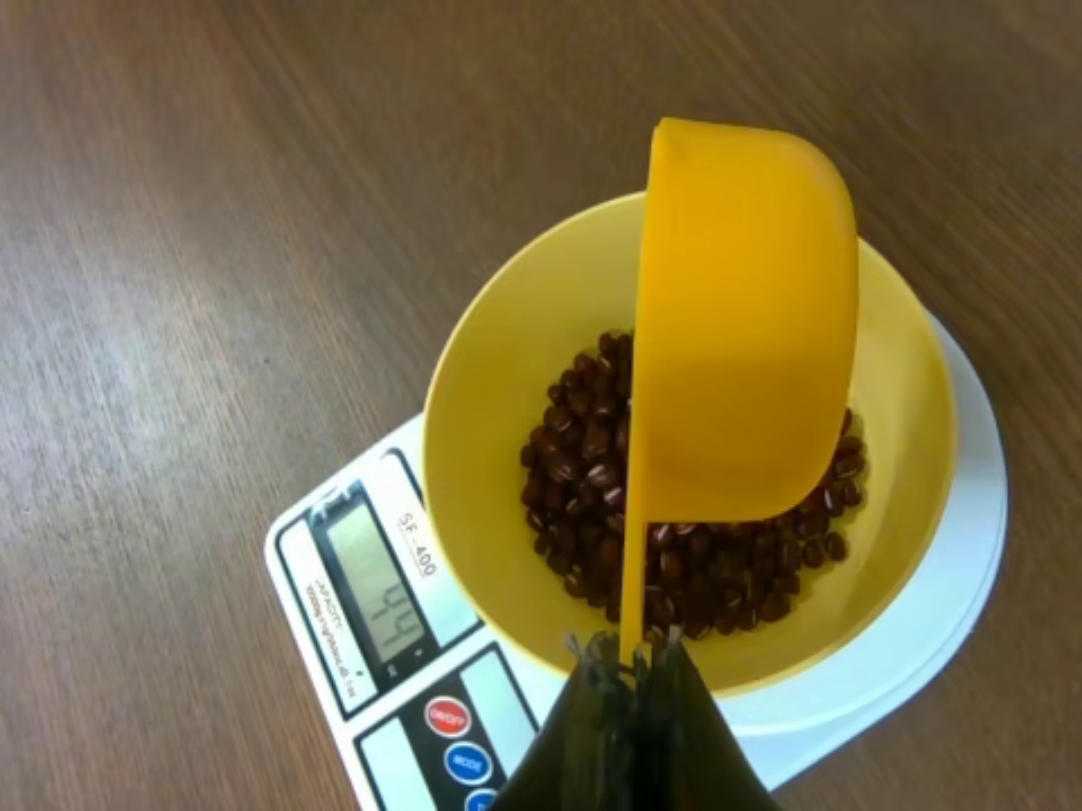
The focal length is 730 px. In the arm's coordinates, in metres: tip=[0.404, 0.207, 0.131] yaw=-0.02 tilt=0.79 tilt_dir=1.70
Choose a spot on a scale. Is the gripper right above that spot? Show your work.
Scale: pixel (433, 697)
Going straight down, the gripper lands at: (714, 674)
Error right in the picture ≈ -0.082 m
Error up in the picture ≈ -0.008 m
Picture right, in the arm's axes = (cos(yaw), sin(yaw)) = (cos(-0.02), sin(-0.02)) = (1.000, -0.020)
Picture up, in the arm's axes = (-sin(yaw), cos(yaw)) = (0.020, 1.000)
Move = error right · picture right + error up · picture up = -0.082 · (1.000, -0.020) + (-0.008) · (0.020, 1.000) = (-0.082, -0.006) m
New position = tip + move = (0.404, 0.207) + (-0.082, -0.006) = (0.322, 0.201) m
Distance to move = √((-0.082)² + (-0.006)²) = 0.082 m
Lined up (within 0.02 m)? 0.082 ≥ 0.02, so no
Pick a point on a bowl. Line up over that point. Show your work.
Bowl: pixel (557, 296)
Going straight down, the gripper lands at: (714, 674)
Error right in the picture ≈ -0.034 m
Error up in the picture ≈ 0.094 m
Picture right, in the arm's axes = (cos(yaw), sin(yaw)) = (cos(-0.02), sin(-0.02)) = (1.000, -0.020)
Picture up, in the arm's axes = (-sin(yaw), cos(yaw)) = (0.020, 1.000)
Move = error right · picture right + error up · picture up = -0.034 · (1.000, -0.020) + 0.094 · (0.020, 1.000) = (-0.032, 0.095) m
New position = tip + move = (0.404, 0.207) + (-0.032, 0.095) = (0.372, 0.302) m
Distance to move = √((-0.032)² + 0.095²) = 0.100 m
Lined up before moving (within 0.02 m)? 0.100 ≥ 0.02, so no
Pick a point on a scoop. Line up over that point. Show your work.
Scoop: pixel (749, 228)
Going straight down, the gripper lands at: (714, 674)
Error right in the picture ≈ 0.017 m
Error up in the picture ≈ 0.063 m
Picture right, in the arm's axes = (cos(yaw), sin(yaw)) = (cos(-0.02), sin(-0.02)) = (1.000, -0.020)
Picture up, in the arm's axes = (-sin(yaw), cos(yaw)) = (0.020, 1.000)
Move = error right · picture right + error up · picture up = 0.017 · (1.000, -0.020) + 0.063 · (0.020, 1.000) = (0.018, 0.063) m
New position = tip + move = (0.404, 0.207) + (0.018, 0.063) = (0.422, 0.270) m
Distance to move = √(0.018² + 0.063²) = 0.066 m
Lined up before moving (within 0.02 m)? 0.066 ≥ 0.02, so no
